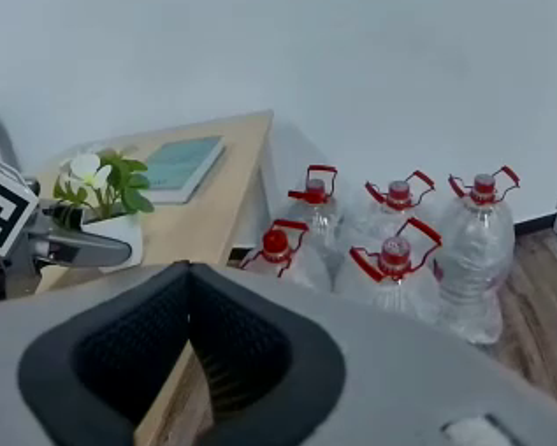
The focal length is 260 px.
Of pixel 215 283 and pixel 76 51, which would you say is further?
pixel 76 51

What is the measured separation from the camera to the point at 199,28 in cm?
71.3

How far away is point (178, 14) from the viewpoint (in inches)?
26.83

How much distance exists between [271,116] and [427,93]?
1.752ft

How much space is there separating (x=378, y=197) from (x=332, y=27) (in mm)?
531

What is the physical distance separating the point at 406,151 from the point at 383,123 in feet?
0.450

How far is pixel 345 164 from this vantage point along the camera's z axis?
3.220 ft

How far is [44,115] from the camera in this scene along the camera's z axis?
0.960 meters

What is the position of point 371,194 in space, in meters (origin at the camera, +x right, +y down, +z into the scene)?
(0.268, -0.074, 0.794)

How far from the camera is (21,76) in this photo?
2.699 ft

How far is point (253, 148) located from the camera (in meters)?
0.588

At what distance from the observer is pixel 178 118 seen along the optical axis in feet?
3.030

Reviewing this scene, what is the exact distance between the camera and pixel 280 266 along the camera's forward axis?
703 millimetres

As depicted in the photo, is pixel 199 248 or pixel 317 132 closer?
pixel 199 248

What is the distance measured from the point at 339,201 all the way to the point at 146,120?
2.647 ft

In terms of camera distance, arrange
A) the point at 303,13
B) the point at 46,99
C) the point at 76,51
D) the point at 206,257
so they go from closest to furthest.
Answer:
the point at 206,257 < the point at 303,13 < the point at 76,51 < the point at 46,99

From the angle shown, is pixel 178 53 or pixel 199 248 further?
pixel 178 53

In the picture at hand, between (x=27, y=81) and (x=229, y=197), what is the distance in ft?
4.737

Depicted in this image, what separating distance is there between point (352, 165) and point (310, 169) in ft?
0.555

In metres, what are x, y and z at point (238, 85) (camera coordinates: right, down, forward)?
(-0.121, -0.470, 0.832)

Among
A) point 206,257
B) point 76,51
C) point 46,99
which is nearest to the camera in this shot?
point 206,257

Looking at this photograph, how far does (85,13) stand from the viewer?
0.652 meters

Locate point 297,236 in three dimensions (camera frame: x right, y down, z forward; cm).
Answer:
(5.1, 3.5, 75.0)
